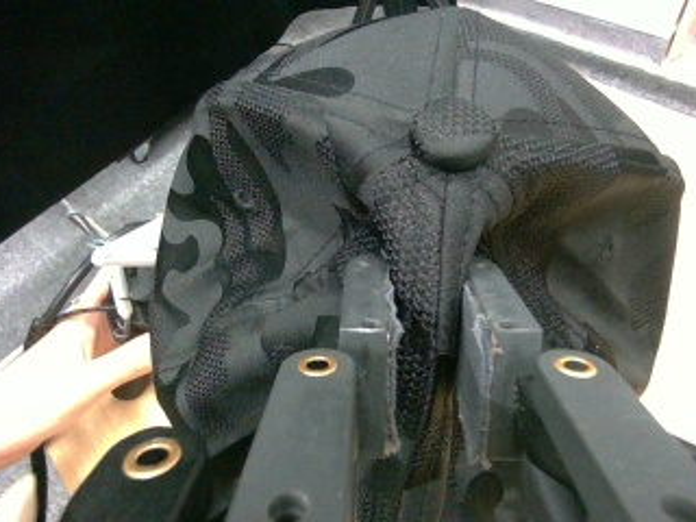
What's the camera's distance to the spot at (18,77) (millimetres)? 1113 millimetres
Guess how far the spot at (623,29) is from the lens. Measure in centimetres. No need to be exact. 132 centimetres
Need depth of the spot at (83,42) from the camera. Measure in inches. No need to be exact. 46 inches
